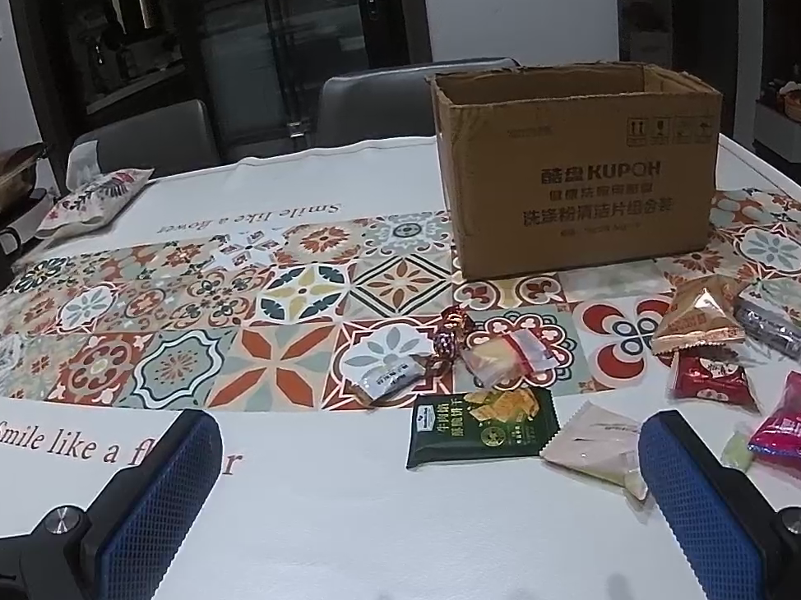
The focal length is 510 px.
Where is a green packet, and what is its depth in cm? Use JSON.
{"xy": [497, 422], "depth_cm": 28.9}
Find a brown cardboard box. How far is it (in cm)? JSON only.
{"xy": [566, 166], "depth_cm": 37.9}
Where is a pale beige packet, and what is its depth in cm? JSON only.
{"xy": [598, 440], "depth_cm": 26.7}
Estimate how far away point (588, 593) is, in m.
0.200
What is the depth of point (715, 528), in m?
0.069
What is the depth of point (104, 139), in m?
0.913
